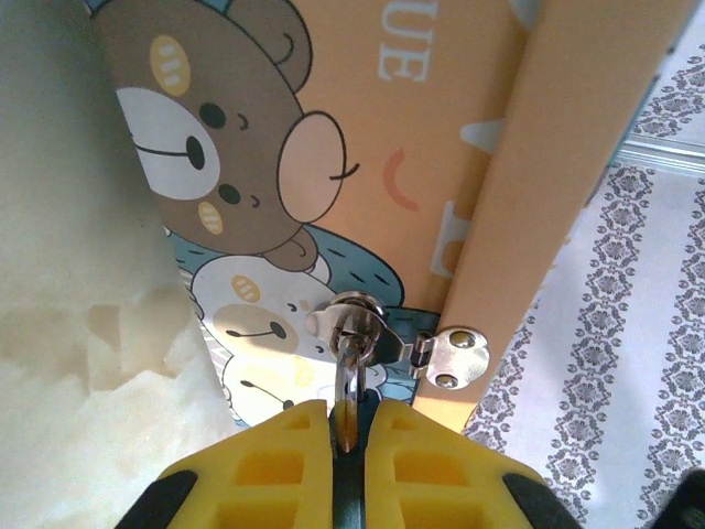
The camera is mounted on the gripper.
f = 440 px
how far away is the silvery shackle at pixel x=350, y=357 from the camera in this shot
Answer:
86 millimeters.
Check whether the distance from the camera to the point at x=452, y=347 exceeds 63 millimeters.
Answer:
Yes.
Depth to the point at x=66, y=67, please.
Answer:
70 millimeters.
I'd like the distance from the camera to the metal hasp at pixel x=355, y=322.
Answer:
90 millimeters.
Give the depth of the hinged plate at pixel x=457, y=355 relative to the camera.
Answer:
90 millimeters.
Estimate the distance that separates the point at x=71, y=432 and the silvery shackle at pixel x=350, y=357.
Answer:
63 millimeters.
